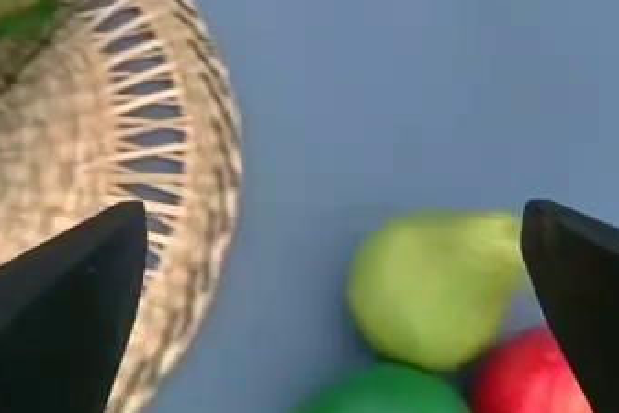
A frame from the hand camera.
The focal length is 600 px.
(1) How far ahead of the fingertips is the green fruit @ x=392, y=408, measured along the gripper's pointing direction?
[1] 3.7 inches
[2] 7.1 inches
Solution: [1] 3.7 inches
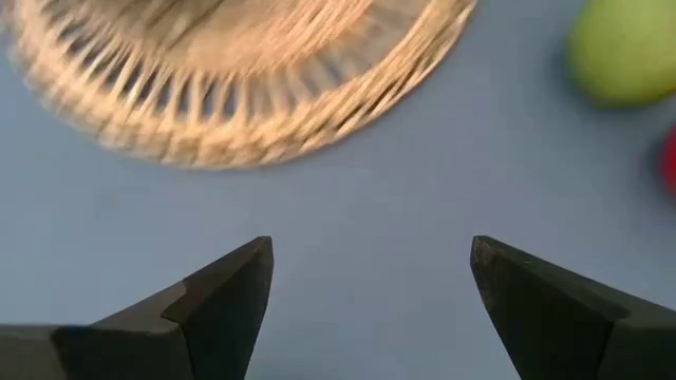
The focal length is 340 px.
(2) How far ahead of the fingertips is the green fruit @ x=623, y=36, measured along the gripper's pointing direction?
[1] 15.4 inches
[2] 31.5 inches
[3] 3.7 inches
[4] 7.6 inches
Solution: [3] 3.7 inches
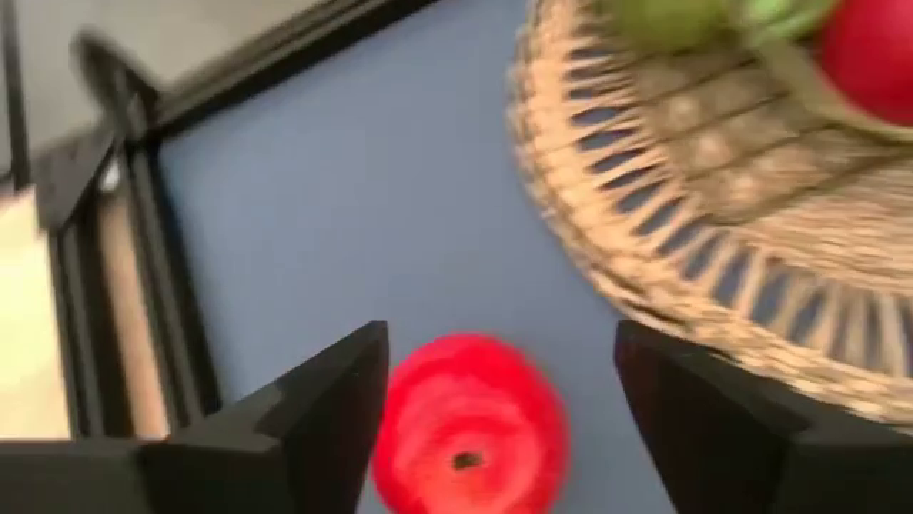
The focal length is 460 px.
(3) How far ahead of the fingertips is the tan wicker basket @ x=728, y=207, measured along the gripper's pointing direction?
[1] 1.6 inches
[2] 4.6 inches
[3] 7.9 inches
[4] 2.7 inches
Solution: [2] 4.6 inches
